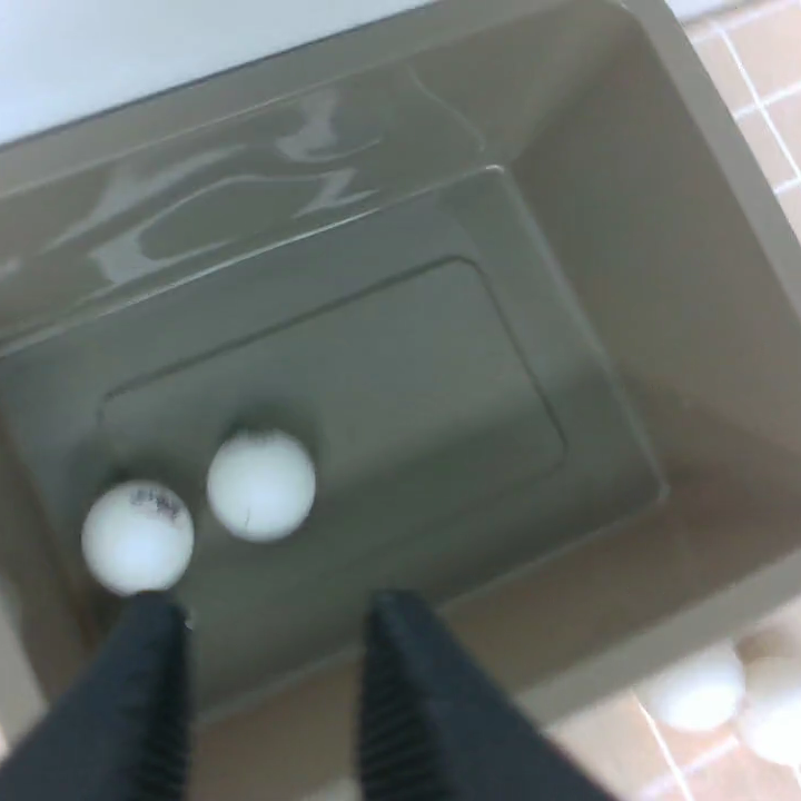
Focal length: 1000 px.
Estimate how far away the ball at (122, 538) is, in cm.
33.9
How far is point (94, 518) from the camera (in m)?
0.344
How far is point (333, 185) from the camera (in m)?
0.395
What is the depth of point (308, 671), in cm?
37.4
